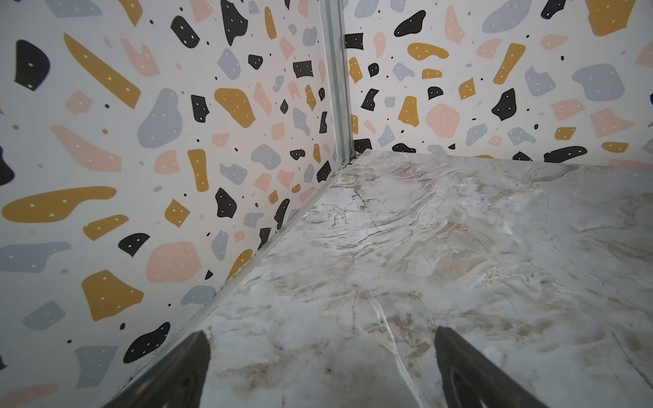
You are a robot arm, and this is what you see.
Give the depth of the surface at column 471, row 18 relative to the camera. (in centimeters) 34.0
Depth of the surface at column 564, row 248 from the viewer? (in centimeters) 23.8
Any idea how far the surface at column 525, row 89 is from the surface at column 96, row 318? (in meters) 0.619
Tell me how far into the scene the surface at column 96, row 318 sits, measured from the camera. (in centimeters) 22.6
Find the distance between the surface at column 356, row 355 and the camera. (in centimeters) 19.3
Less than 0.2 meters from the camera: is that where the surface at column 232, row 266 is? No.
